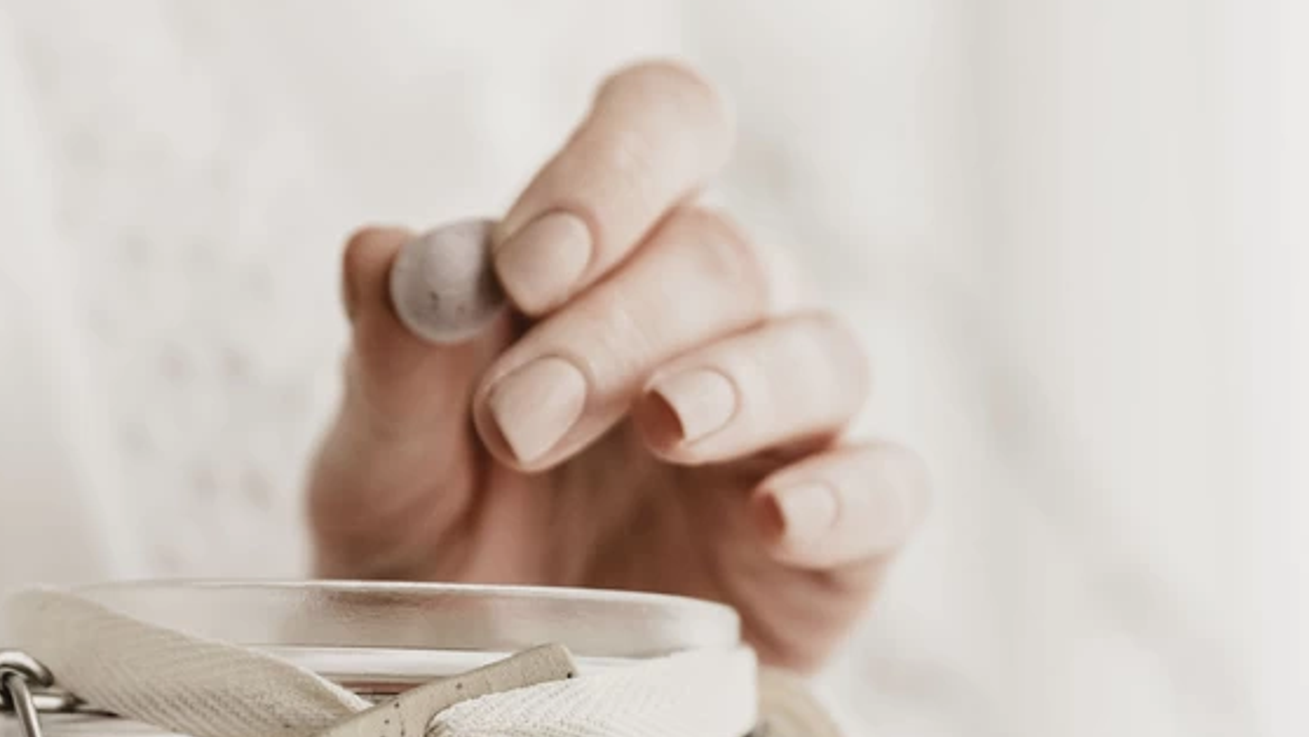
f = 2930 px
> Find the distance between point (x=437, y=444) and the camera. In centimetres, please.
It's roughly 56.6 cm from the lens.
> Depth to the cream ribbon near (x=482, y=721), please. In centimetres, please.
Its depth is about 37.6 cm.
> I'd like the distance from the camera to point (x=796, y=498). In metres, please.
Depth: 0.511 m.
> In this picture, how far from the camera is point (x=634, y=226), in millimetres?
Roughly 502 mm.
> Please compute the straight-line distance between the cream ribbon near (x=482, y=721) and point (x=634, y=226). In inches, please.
Somewhere around 6.1 in.
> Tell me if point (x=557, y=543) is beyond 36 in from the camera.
No
